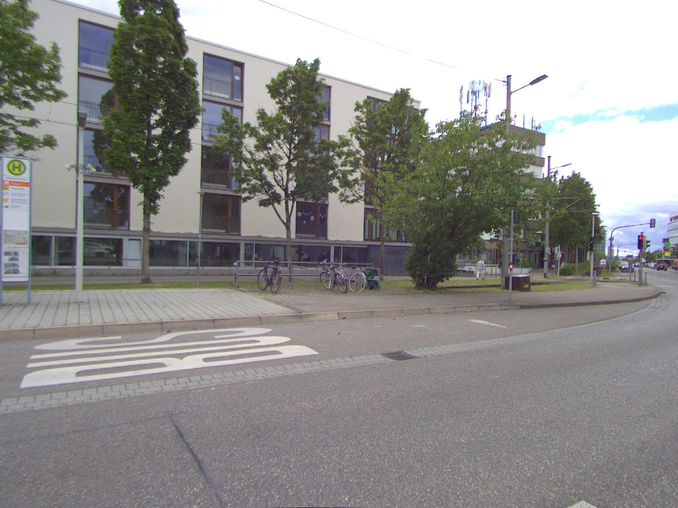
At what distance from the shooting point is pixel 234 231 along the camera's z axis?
26164 mm

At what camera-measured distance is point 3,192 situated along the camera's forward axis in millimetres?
8578

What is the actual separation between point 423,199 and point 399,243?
18.1 metres

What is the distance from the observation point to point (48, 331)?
6687mm

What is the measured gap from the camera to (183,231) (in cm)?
2292

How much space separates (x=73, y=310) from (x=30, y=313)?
717mm

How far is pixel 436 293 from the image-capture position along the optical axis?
14354 millimetres

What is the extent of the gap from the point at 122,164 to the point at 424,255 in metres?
12.6

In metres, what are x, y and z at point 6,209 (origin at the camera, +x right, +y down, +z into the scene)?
(-7.13, -0.92, 8.59)

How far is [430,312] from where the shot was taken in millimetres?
11131

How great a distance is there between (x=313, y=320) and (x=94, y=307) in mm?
4681

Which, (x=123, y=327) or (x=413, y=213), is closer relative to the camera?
(x=123, y=327)

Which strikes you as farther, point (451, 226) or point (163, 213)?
point (163, 213)

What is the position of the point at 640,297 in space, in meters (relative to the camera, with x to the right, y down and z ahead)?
(12.78, 1.79, 18.40)

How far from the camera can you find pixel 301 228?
31963mm

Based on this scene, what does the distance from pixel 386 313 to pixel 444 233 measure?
7424mm

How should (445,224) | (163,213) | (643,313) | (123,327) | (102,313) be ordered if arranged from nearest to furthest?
1. (123,327)
2. (102,313)
3. (643,313)
4. (445,224)
5. (163,213)

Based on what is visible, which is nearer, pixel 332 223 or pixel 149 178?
pixel 149 178

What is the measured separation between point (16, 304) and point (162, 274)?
40.3 ft

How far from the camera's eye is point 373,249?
30.4m

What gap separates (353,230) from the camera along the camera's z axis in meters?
31.0

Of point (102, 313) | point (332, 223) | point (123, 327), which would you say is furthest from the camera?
point (332, 223)

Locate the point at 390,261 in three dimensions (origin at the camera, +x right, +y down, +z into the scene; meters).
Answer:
(3.83, 0.57, 31.34)
